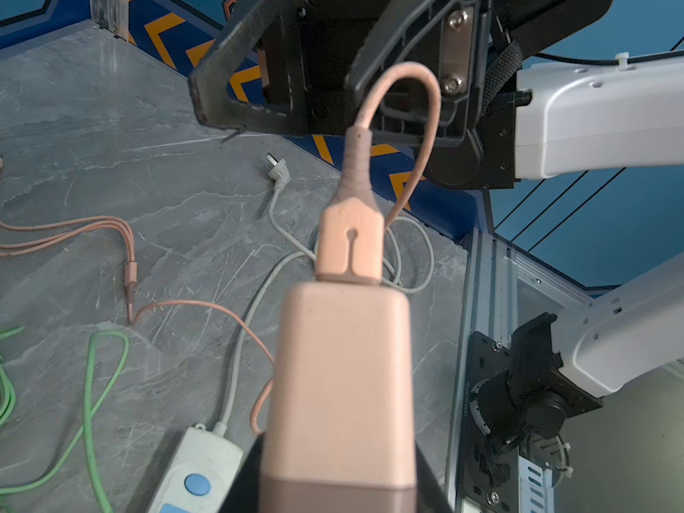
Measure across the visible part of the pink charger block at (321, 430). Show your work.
Physical size ≈ 2.6 cm
Edges: (268, 428), (414, 436)
Size in pixels = √((414 − 268)² + (436 − 428)²) = 146 px
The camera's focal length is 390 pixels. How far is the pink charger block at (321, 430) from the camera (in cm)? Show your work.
Depth = focal length × physical size / size in pixels = 390 × 2.6 / 146 = 6.9 cm
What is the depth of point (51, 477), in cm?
29.3
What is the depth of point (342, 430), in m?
0.067
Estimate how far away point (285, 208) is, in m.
0.549
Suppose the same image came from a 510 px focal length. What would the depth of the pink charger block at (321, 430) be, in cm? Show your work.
Depth = focal length × physical size / size in pixels = 510 × 2.6 / 146 = 9.1 cm
